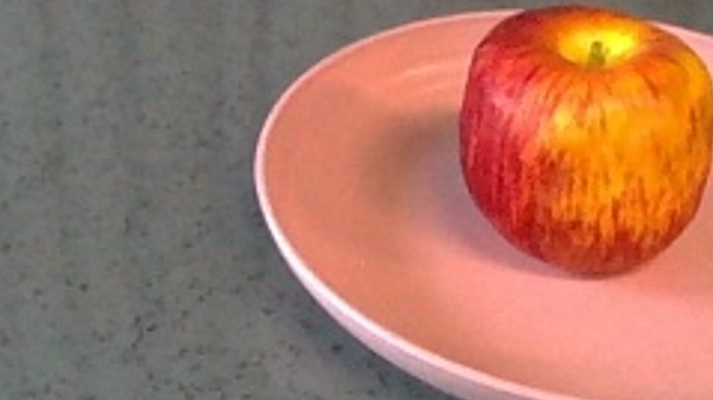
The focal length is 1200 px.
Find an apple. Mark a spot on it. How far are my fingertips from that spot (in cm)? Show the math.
Where the fingertips would meet: pixel (404, 325), depth ~ 10.2 cm
Apple: pixel (589, 108), depth ~ 30.5 cm
Ahead = object depth - fingertip depth = 30.5 - 10.2 = 20.3 cm
Right of the fingertips ~ 6.5 cm
Down from the fingertips ~ -1.2 cm
Straight-line distance = sqrt(ahead**2 + right**2 + down**2) = sqrt(20.3**2 + 6.5**2 + (-1.2)**2) = 21.3 cm
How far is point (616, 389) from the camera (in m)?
0.301
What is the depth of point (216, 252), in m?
0.354
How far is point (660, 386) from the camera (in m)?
0.301
